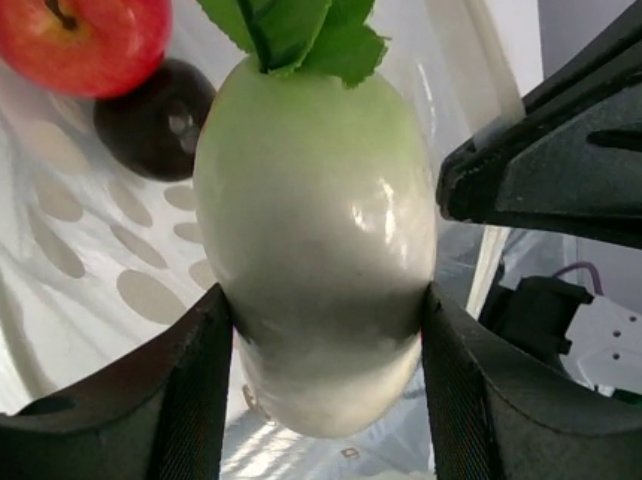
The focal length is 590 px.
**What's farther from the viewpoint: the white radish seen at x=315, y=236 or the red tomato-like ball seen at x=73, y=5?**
The red tomato-like ball.

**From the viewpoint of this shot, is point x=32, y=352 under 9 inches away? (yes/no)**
no

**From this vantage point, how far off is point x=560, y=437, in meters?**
Its depth is about 0.053 meters.

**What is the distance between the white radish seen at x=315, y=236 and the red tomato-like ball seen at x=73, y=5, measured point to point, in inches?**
Close to 7.7 inches.

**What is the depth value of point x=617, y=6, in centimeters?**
The depth is 61.4 centimeters.

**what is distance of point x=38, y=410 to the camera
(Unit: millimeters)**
Roughly 74 millimeters.

